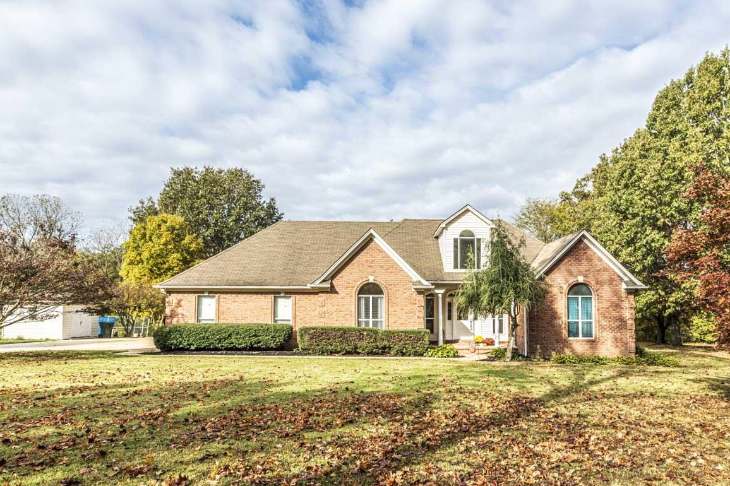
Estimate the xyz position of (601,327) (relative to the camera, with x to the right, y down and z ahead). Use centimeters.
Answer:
(1027, 369, 2107)

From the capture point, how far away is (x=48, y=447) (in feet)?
23.5

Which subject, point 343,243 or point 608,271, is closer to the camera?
point 608,271

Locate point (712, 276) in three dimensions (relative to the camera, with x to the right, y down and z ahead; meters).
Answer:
(7.70, 0.74, 10.75)

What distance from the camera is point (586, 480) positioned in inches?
244

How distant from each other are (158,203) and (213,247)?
23.1 feet

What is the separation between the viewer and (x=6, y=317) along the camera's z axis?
67.5 feet

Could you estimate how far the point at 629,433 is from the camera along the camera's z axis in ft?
27.5

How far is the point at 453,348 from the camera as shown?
2194cm

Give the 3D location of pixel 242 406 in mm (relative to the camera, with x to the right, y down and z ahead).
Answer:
(-2571, 3417, 10189)

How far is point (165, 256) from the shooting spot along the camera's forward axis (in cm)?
4015

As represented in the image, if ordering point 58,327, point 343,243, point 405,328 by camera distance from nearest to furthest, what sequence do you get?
point 405,328 < point 343,243 < point 58,327

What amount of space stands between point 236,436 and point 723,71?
3115 cm

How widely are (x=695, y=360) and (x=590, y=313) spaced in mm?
5402

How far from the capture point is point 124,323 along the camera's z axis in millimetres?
42782

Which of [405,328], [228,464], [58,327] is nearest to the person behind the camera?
[228,464]

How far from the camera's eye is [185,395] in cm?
1140

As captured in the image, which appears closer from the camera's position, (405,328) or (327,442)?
(327,442)

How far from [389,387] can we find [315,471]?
6795mm

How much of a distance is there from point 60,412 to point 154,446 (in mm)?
3554

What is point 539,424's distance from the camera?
8891 mm

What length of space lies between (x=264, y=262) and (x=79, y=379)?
13.1 m

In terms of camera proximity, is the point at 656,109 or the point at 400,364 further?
the point at 656,109
